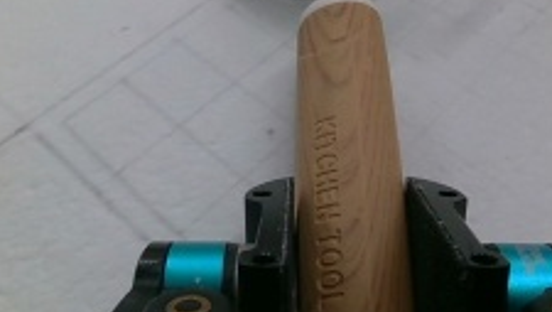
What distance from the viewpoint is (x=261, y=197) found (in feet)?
0.305

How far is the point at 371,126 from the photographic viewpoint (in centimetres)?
9.6

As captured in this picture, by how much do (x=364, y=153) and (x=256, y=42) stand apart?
0.242 ft

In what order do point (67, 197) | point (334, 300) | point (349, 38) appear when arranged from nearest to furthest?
point (334, 300), point (349, 38), point (67, 197)

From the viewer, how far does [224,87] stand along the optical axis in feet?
0.481

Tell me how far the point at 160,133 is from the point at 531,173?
3.62 inches

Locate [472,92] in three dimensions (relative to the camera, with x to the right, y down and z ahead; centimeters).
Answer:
(5.2, -1.7, 14.1)

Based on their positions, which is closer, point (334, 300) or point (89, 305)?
point (334, 300)

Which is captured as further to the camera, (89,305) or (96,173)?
(96,173)

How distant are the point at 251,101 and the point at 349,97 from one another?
0.049 metres

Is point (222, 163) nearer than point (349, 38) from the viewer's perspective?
No

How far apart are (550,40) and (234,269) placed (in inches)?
4.81

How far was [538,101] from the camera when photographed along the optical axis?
13.7cm

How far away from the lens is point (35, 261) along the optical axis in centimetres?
11.9

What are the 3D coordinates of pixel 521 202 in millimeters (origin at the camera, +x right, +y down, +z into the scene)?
(57, 11, 120)

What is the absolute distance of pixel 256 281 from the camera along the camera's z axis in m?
0.070

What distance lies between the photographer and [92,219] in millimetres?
125

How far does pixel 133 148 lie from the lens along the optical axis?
0.137 meters

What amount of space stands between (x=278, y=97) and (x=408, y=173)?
0.040m

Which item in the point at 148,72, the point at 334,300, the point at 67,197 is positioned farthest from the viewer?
the point at 148,72

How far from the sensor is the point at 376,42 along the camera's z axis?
112 millimetres

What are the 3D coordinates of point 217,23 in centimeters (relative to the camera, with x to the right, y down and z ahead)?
(-1.7, -3.9, 16.2)

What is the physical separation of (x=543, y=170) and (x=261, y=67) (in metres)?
0.078
